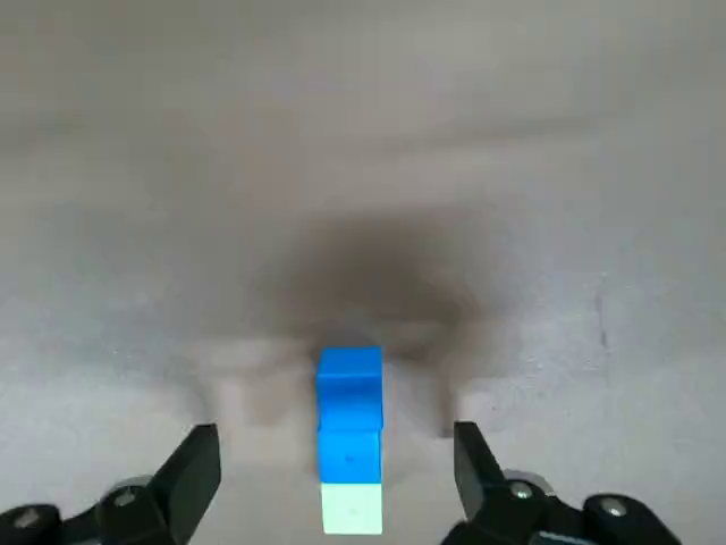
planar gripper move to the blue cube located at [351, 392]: 0 cm to the right, 2 cm up
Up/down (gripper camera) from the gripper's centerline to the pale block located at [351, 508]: Down
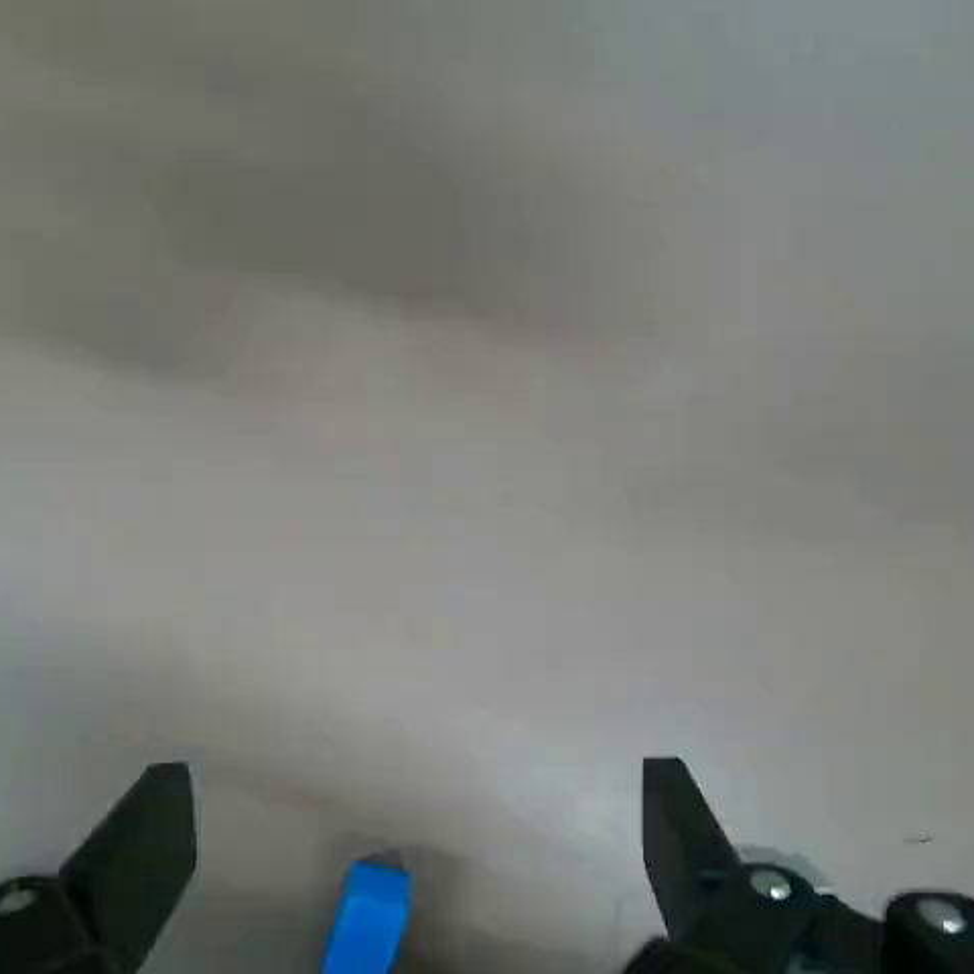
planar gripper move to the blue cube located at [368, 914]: 2 cm to the left, 8 cm down
